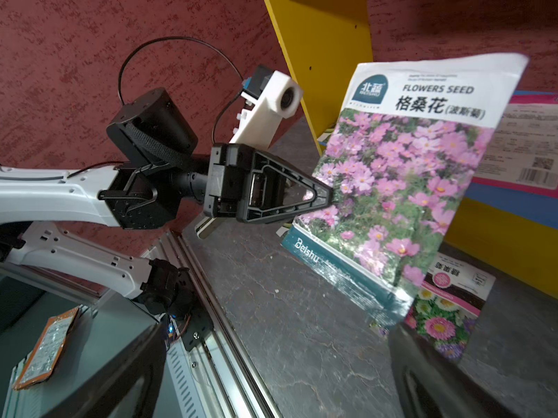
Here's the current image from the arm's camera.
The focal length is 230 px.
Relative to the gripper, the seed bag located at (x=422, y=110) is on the right.
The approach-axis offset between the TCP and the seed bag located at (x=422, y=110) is 11 cm.
